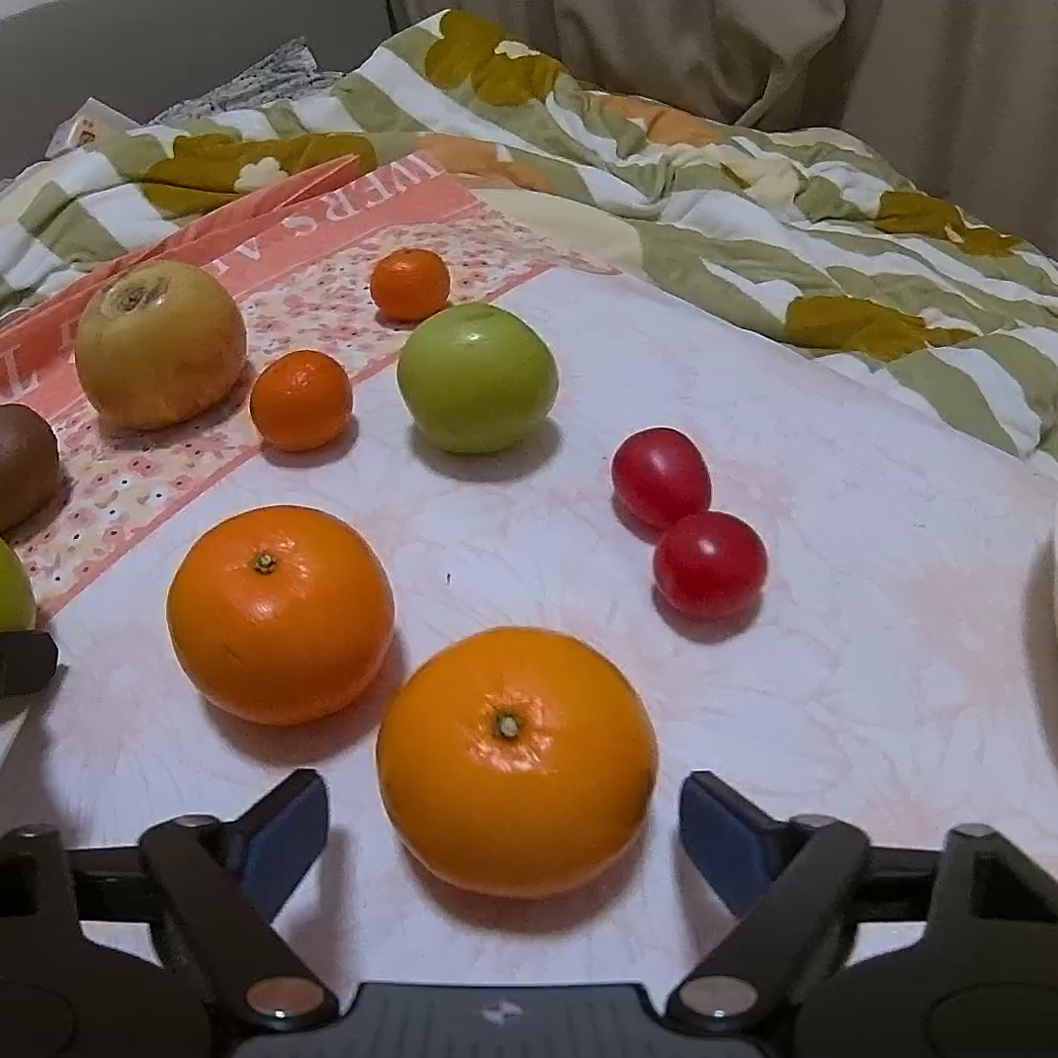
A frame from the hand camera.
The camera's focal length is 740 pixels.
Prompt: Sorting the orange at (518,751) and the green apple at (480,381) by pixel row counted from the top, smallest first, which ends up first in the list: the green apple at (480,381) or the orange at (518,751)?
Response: the green apple

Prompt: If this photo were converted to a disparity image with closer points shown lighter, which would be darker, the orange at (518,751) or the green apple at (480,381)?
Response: the green apple

